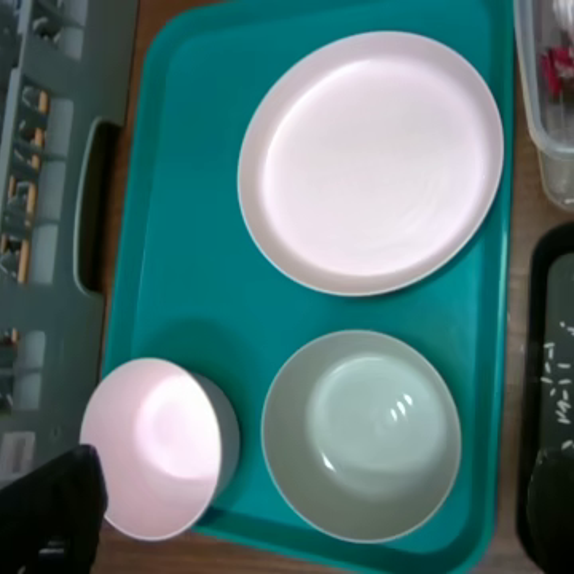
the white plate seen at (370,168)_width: 18.6 cm.
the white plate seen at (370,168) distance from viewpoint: 36.7 cm.
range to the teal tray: 40.5 cm.
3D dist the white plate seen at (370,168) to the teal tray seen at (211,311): 16.3 cm.
